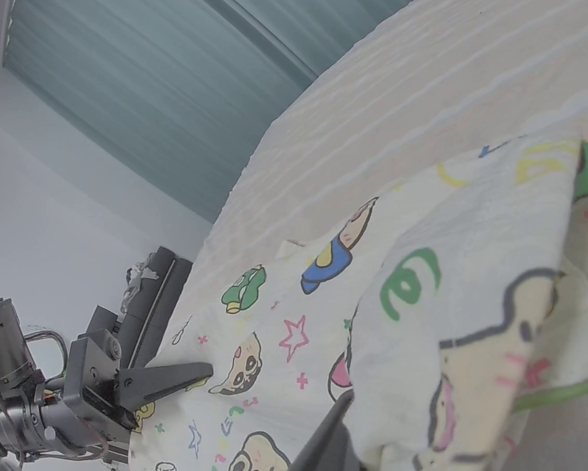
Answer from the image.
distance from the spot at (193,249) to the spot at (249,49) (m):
1.61
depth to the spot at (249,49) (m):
1.34
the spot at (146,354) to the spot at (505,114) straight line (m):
2.26
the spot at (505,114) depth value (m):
0.13
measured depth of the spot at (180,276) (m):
2.21
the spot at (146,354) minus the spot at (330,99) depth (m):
1.22
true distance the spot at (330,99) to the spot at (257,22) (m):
1.06
